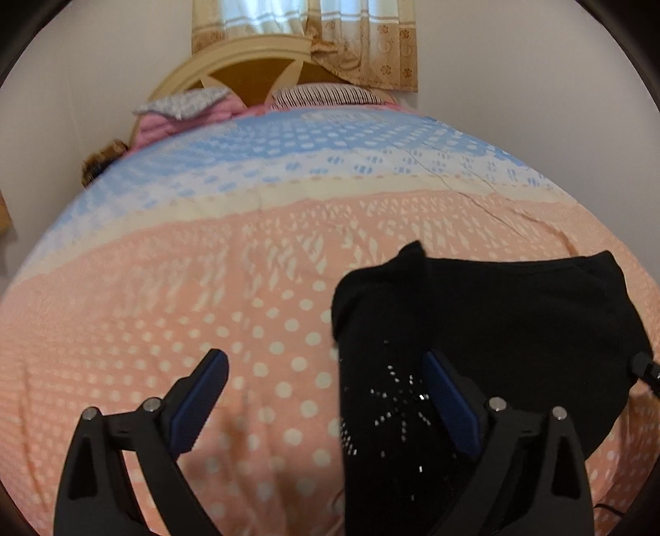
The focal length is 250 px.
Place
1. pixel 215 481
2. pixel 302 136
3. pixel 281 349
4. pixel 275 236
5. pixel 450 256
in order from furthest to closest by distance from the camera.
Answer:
pixel 302 136
pixel 275 236
pixel 450 256
pixel 281 349
pixel 215 481

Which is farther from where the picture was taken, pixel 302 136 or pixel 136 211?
pixel 302 136

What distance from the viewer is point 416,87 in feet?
4.324

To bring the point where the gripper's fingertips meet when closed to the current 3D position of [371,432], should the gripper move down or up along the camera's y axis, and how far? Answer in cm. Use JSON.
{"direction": "down", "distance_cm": 3.0}

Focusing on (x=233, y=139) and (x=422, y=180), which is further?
(x=233, y=139)

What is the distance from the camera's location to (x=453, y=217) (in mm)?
261

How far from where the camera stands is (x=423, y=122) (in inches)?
30.30

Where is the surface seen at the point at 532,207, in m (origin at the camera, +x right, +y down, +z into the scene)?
(0.367, -0.133, 0.316)

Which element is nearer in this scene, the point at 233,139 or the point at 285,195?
the point at 285,195

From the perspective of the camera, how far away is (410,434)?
0.296 ft

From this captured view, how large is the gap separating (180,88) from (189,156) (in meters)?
1.163

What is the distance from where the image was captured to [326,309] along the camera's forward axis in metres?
0.175

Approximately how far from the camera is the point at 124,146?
106.7 centimetres

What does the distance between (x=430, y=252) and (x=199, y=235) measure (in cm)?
24.8

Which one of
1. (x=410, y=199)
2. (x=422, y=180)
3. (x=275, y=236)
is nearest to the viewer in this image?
(x=275, y=236)

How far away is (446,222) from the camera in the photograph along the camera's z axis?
25.2 cm

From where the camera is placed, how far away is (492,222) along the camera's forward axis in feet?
0.835

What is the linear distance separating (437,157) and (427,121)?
1.774ft

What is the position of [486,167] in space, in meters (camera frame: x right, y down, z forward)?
(0.362, -0.256, 0.433)

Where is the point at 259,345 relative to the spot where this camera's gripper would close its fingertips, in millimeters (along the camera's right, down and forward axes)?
(-42, 7, 32)

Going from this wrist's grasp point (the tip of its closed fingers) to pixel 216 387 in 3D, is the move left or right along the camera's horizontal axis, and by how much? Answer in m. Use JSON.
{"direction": "left", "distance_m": 0.046}

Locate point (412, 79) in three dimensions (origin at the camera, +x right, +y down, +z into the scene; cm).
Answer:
(62.6, -142.8, 127.1)

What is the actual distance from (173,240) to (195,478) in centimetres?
25.7

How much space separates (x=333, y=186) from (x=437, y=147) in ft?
1.235

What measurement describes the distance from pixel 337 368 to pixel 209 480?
104 millimetres

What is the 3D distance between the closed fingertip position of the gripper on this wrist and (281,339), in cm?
4.3

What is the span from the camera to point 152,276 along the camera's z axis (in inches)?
8.89
